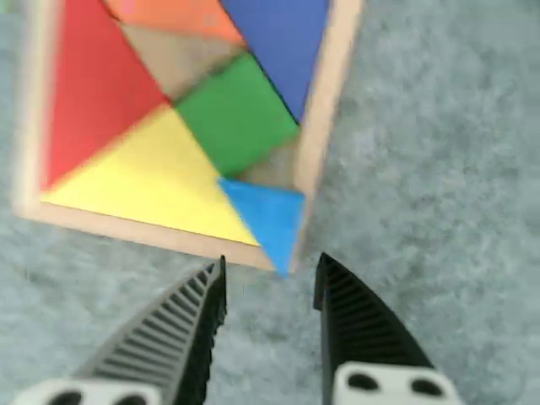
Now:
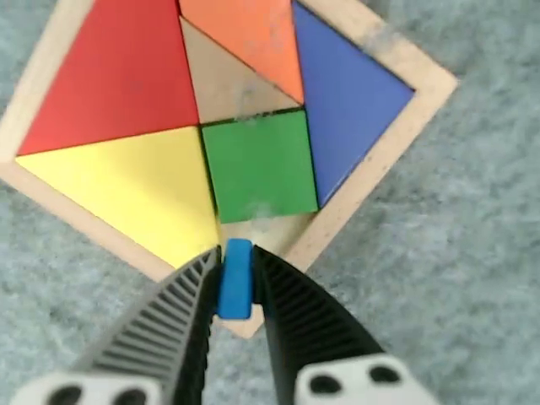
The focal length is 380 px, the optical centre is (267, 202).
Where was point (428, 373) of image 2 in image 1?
[387, 272]
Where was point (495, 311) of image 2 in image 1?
[437, 201]
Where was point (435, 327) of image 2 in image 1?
[384, 226]
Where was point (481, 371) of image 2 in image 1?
[438, 263]
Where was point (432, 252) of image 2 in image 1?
[364, 154]
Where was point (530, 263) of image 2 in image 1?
[459, 147]
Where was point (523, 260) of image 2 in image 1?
[452, 145]
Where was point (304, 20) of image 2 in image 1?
out of view
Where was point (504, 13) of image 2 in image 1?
out of view
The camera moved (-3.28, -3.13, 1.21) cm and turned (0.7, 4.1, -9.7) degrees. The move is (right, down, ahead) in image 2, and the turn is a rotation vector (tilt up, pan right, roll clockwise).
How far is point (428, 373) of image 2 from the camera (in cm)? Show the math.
In image 1: (387, 272)
Lens distortion: small
Corrected for the turn = (387, 272) rotated by (-0.7, -4.1, 9.7) degrees = (345, 292)
Shift in x = 345 - 428 = -83 px
Pixels from centre = 345 - 267 = 78 px
Depth = (focal length · move right - pixels from centre · move ahead) / shift = (380 · (-3.28) - 78 · 1.21) / (-83) = (-1246.4 - 94.38) / (-83) = -1340.78 / (-83) = 16.2 cm
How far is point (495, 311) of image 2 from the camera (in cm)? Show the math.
In image 1: (437, 201)
Lens distortion: small
Corrected for the turn = (437, 201) rotated by (-0.7, -4.1, 9.7) degrees = (403, 231)
Shift in x = 403 - 495 = -92 px
Pixels from centre = 403 - 267 = 136 px
Depth = (focal length · move right - pixels from centre · move ahead) / shift = (380 · (-3.28) - 136 · 1.21) / (-92) = (-1246.4 - 164.56) / (-92) = -1410.96 / (-92) = 15.3 cm
